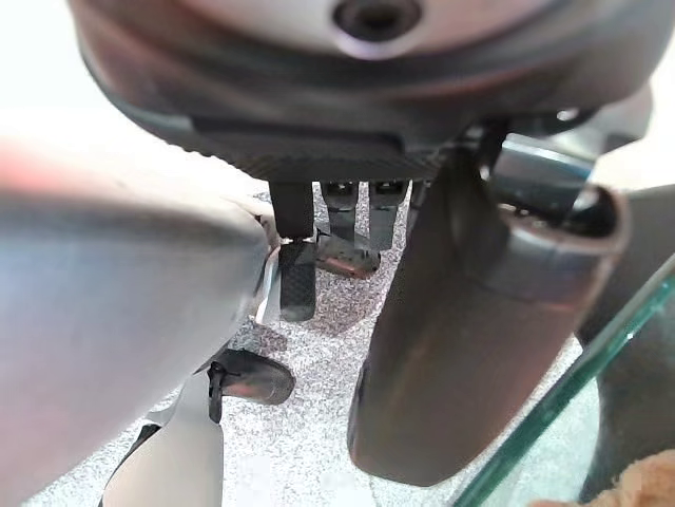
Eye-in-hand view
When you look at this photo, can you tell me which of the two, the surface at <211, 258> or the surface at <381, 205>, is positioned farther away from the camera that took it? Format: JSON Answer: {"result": "surface at <381, 205>"}
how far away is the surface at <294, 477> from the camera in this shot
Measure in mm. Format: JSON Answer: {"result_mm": 574}
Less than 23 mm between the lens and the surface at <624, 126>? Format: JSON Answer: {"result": false}
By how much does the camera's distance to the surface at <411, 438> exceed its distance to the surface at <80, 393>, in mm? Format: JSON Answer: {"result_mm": 24}
